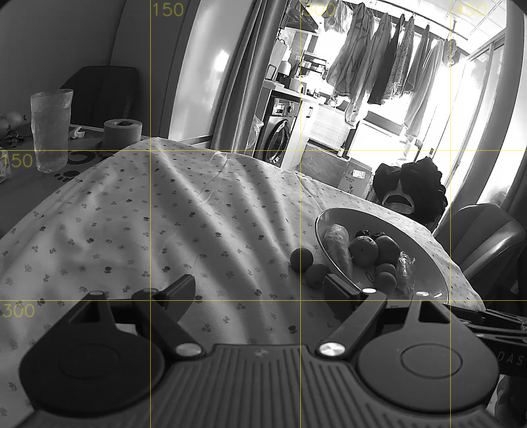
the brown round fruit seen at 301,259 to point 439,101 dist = 223.8 centimetres.
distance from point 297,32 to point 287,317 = 308.8 centimetres.
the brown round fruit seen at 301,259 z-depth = 25.7 centimetres.
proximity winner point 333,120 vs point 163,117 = Point 163,117.
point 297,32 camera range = 223.0 centimetres.
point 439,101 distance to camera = 151.0 centimetres.
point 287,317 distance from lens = 20.1 centimetres.
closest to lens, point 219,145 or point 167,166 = Point 167,166.
